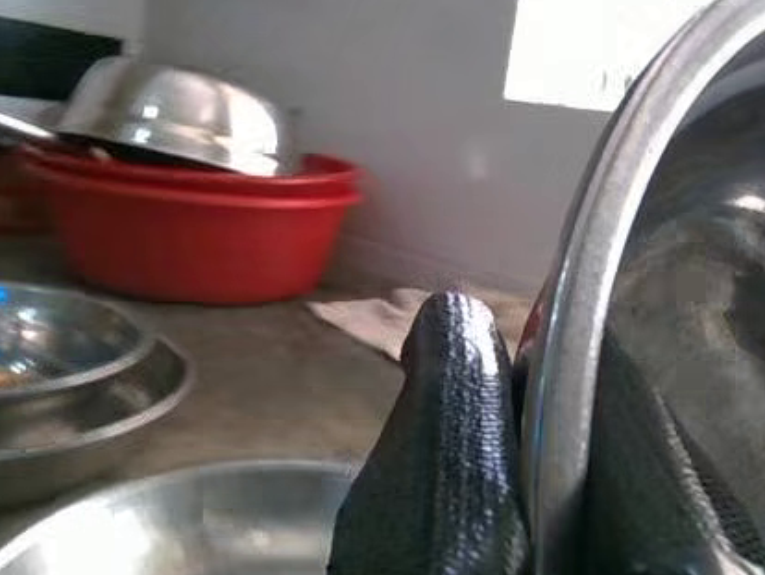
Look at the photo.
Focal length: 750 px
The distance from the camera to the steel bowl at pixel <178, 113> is 58.4 centimetres.
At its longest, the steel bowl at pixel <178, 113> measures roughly 17.4 centimetres.
